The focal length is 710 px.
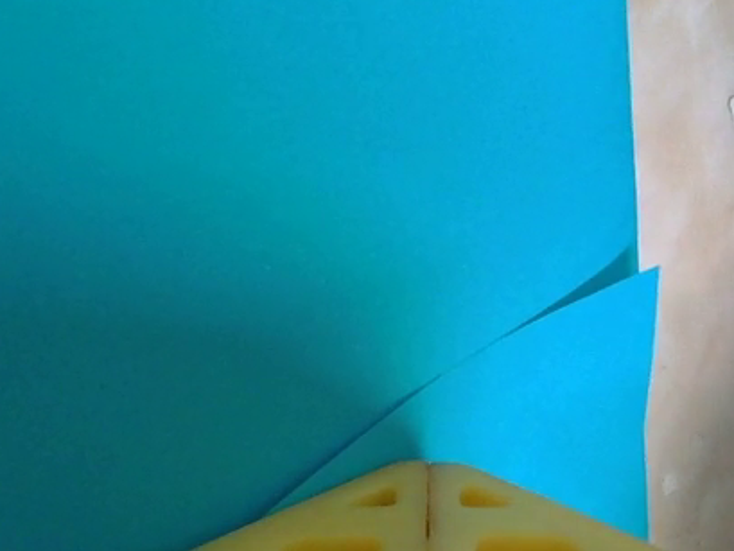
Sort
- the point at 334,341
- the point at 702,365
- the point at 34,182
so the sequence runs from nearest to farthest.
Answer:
the point at 34,182 → the point at 334,341 → the point at 702,365

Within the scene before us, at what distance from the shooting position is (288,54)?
0.073 meters

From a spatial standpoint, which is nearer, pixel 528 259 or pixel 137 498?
pixel 137 498

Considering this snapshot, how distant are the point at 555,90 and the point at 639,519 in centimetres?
8.8

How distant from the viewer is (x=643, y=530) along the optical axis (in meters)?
0.139

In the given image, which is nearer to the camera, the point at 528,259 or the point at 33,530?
the point at 33,530

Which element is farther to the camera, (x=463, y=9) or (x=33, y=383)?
(x=463, y=9)

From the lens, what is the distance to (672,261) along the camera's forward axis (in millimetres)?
130

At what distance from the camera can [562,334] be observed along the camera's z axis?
0.363 ft

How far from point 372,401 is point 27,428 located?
1.53 inches

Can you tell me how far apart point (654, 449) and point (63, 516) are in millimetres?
111

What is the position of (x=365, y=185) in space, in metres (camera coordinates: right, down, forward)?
(0.000, -0.010, 0.082)

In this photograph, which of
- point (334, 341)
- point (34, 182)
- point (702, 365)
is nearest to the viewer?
point (34, 182)

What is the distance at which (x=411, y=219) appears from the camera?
87 mm

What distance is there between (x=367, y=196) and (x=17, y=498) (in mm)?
46

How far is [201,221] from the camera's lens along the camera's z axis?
71 mm

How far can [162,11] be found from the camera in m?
0.064

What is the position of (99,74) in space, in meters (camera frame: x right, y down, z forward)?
(-0.023, -0.017, 0.062)

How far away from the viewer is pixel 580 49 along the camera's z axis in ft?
0.331

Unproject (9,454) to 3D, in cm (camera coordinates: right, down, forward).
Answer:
(-3.1, 1.5, 6.4)

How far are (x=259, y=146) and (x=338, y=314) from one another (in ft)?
0.072

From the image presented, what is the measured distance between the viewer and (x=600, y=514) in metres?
0.126

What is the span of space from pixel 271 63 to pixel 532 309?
0.180 feet
